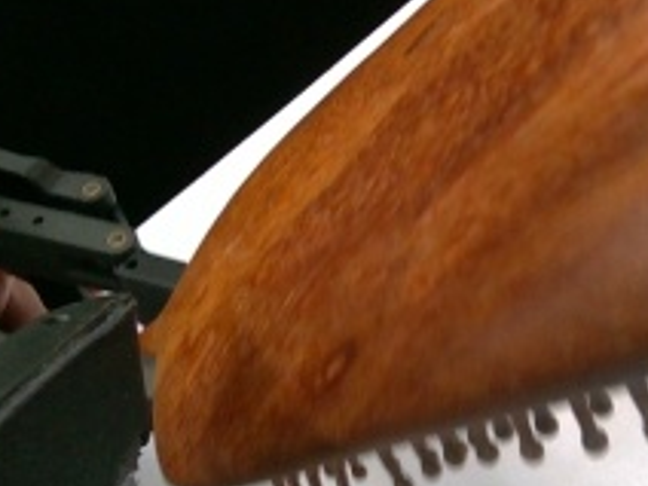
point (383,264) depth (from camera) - 2.9 inches
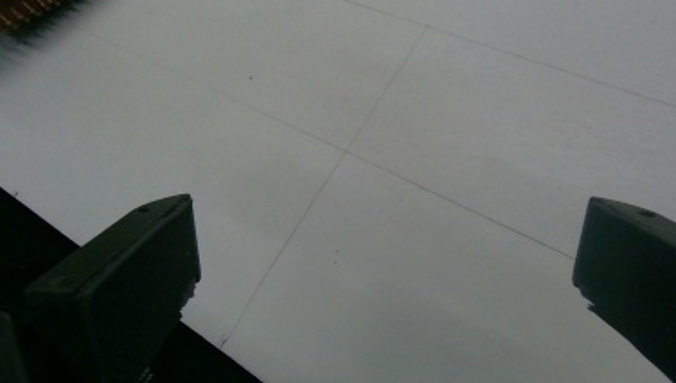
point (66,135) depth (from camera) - 9.1 inches
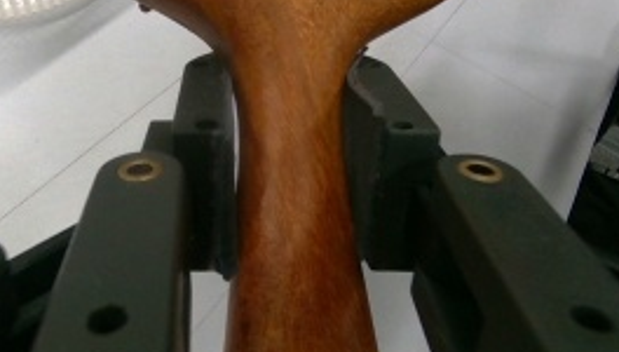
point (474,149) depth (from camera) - 11.2 inches
